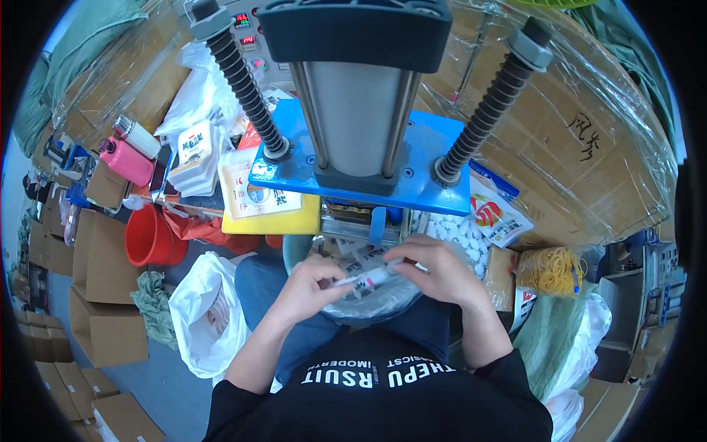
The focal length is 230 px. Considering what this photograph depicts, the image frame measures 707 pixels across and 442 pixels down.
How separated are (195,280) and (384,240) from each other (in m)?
0.67

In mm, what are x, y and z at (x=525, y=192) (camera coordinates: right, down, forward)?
(262, -36, 257)

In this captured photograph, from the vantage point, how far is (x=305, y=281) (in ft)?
0.93

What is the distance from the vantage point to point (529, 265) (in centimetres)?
30.5

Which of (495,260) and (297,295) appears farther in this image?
(495,260)

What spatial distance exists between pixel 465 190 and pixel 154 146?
835 millimetres

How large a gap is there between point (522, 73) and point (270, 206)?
0.43 metres

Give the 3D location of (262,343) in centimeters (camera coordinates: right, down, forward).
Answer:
(-12.1, 17.8, 26.8)

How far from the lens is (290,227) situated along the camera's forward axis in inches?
16.80

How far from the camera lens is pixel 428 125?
0.23 meters

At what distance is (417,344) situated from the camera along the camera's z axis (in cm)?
42.1

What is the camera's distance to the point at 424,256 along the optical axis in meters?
0.25

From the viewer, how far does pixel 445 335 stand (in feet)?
1.56

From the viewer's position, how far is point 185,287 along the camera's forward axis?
63.0 centimetres

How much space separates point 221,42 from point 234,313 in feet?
2.29

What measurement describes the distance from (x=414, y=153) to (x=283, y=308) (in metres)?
0.25

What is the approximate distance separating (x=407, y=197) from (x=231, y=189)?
0.36 metres

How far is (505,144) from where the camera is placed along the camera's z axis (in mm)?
230

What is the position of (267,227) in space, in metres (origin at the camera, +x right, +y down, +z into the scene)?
(-0.159, 0.021, 0.426)
